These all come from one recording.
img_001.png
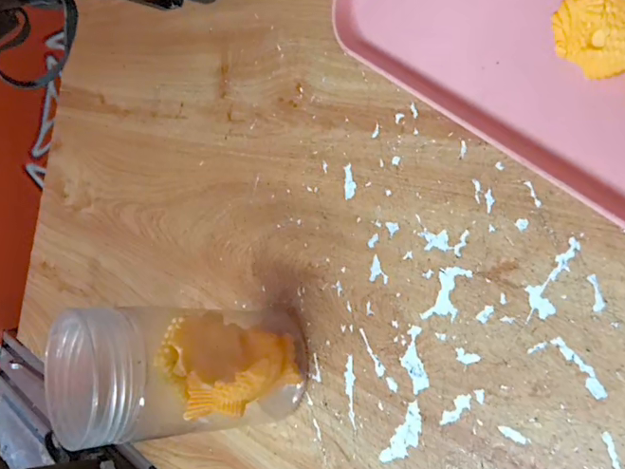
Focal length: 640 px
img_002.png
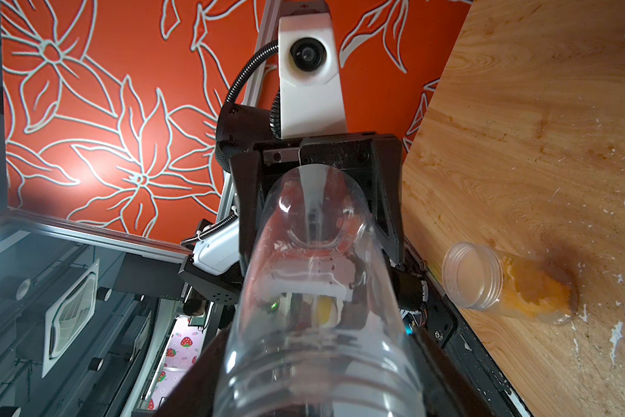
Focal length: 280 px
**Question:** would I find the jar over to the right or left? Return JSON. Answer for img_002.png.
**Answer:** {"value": "right"}

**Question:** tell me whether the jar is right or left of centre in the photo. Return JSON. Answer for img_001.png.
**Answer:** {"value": "left"}

